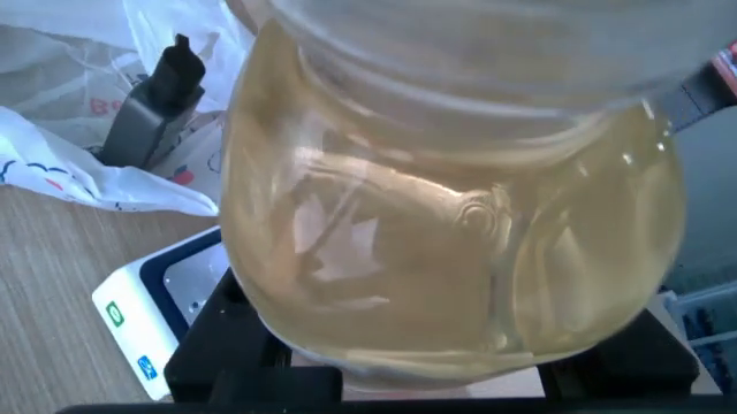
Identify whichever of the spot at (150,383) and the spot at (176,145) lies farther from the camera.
the spot at (176,145)

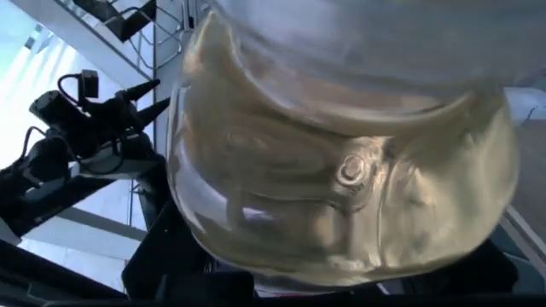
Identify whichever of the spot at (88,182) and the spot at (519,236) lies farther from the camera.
the spot at (88,182)

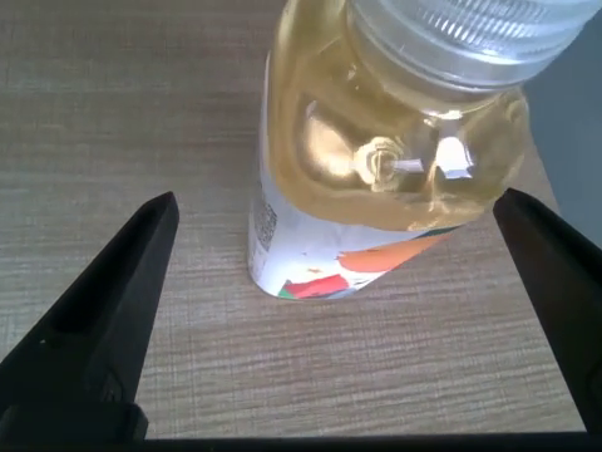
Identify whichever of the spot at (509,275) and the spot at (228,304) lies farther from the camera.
the spot at (509,275)

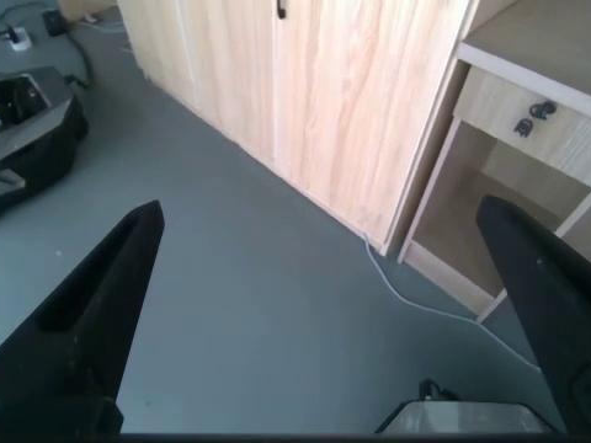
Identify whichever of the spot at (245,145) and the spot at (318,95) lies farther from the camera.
the spot at (245,145)

